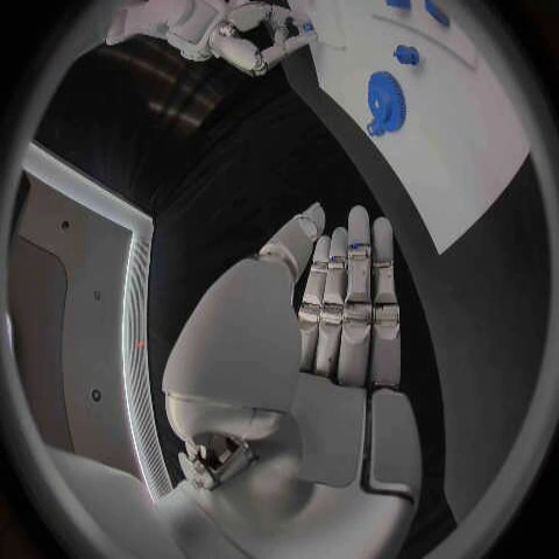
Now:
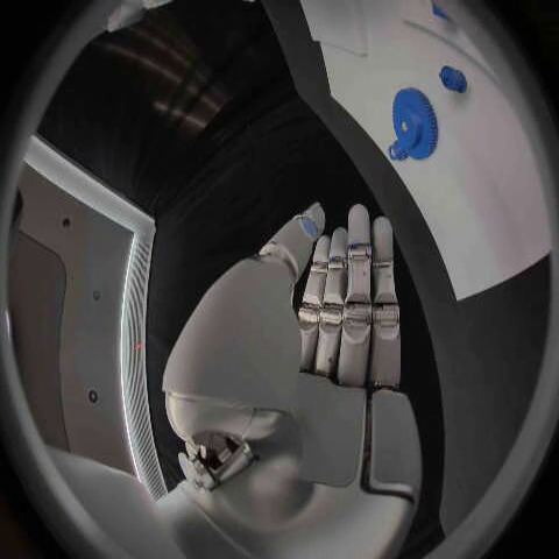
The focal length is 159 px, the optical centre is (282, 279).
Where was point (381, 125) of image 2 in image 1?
[359, 106]
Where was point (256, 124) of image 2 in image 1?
[250, 119]
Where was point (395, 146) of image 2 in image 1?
[373, 123]
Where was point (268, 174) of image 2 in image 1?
[263, 167]
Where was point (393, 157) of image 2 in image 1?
[371, 134]
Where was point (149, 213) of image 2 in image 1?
[147, 212]
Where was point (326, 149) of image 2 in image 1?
[319, 140]
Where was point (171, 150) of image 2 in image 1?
[167, 149]
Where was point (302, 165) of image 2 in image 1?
[296, 157]
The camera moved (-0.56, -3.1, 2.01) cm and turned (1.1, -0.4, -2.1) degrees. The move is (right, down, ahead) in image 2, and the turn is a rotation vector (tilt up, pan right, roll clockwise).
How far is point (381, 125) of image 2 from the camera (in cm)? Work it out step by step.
In image 1: (359, 106)
Lens distortion: too large to triangulate
Depth ≈ 14.8 cm
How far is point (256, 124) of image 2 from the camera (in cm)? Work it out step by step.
In image 1: (250, 119)
Lens distortion: too large to triangulate
Depth ≈ 96.8 cm
